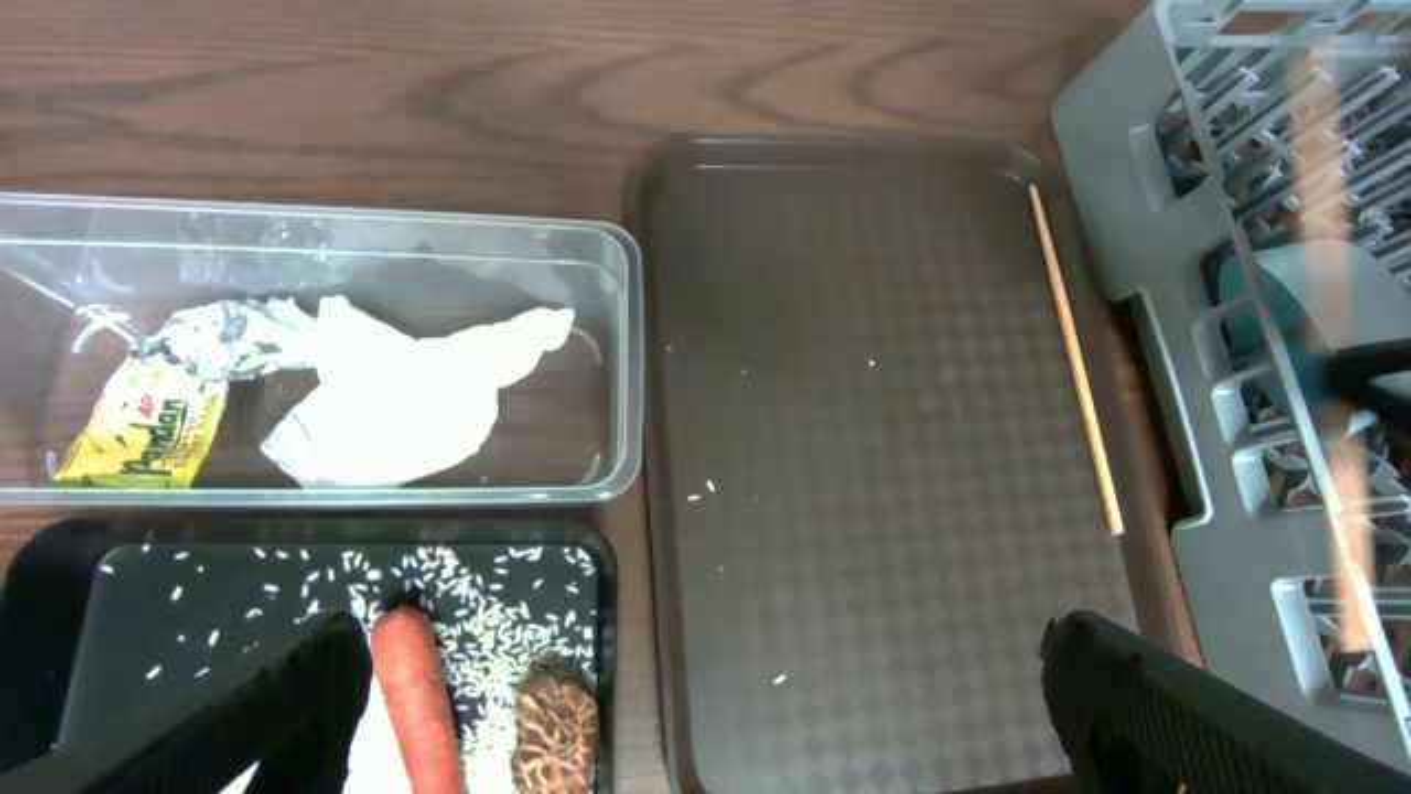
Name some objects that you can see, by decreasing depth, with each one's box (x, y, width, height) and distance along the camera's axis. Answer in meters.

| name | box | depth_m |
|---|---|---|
| black tray | [633, 141, 511, 653] | 0.420 |
| gray dish rack | [1052, 0, 359, 770] | 0.407 |
| white crumpled tissue | [260, 296, 313, 191] | 0.379 |
| clear plastic bin | [0, 192, 642, 315] | 0.356 |
| black tray | [0, 518, 615, 252] | 0.348 |
| orange sausage | [370, 607, 95, 187] | 0.336 |
| yellow snack wrapper | [55, 357, 172, 133] | 0.332 |

